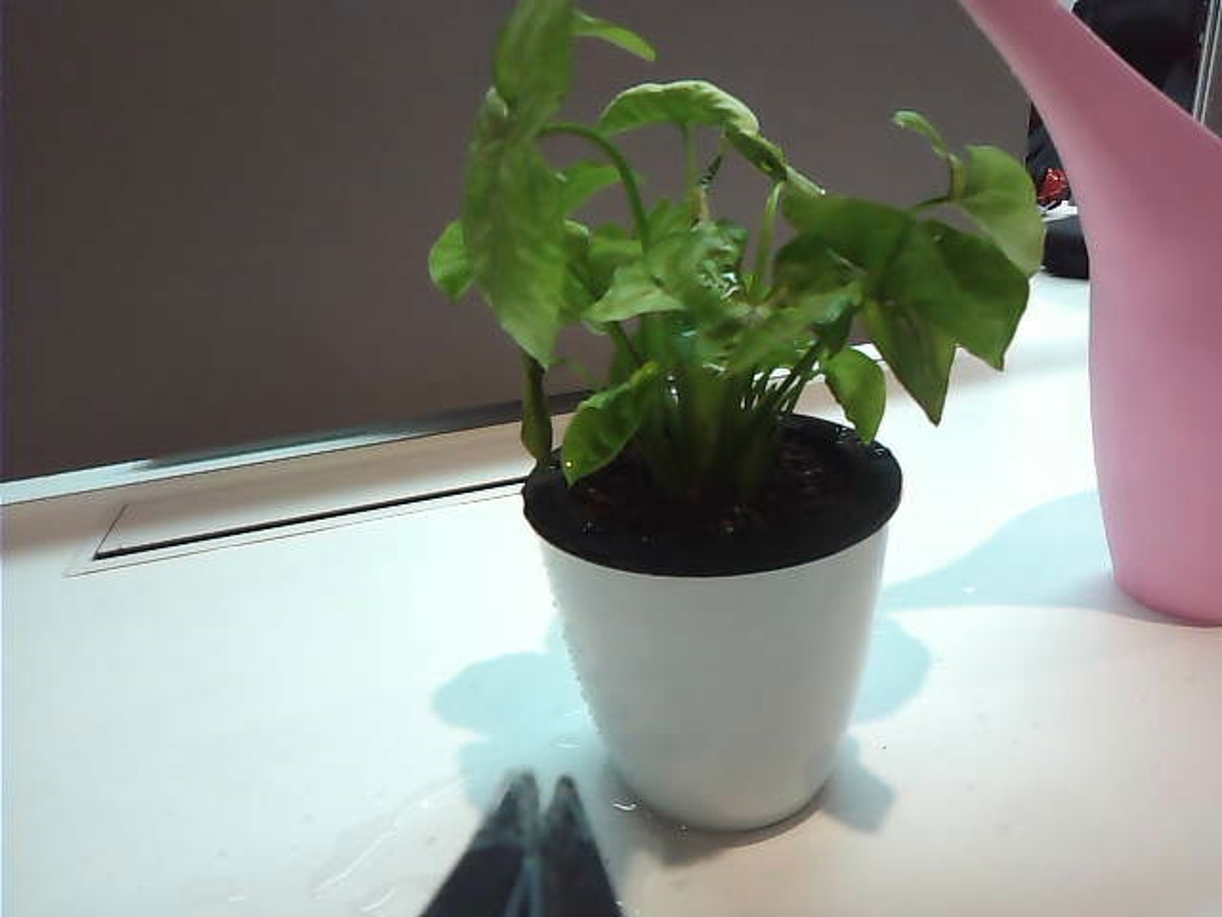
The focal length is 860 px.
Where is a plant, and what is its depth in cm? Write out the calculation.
Position in the image: (722, 325)
Edges: (463, 206), (949, 365)
Size in pixels = √((949 − 463)² + (365 − 206)²) = 511 px
True size ≈ 13.9 cm
Depth = focal length × true size ÷ size in pixels = 860 × 13.9 ÷ 511 = 23.4 cm
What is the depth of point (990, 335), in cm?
22.7
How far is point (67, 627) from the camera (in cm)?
49.6
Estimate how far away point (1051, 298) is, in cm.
100.2
